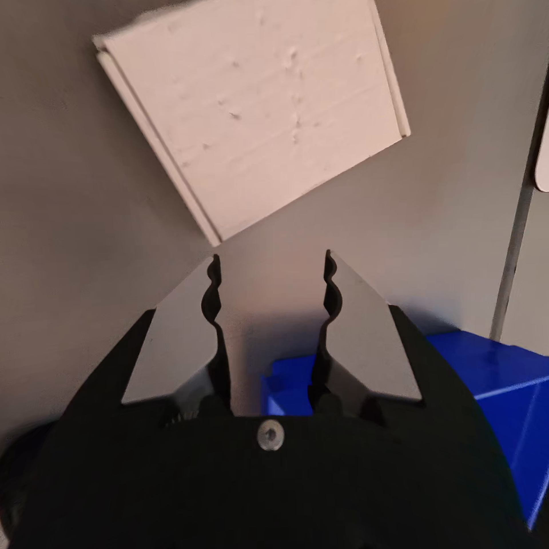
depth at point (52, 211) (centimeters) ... 15.8
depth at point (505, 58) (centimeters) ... 23.4
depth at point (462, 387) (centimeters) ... 6.3
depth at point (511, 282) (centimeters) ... 31.5
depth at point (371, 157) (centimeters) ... 21.7
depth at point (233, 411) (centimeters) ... 23.6
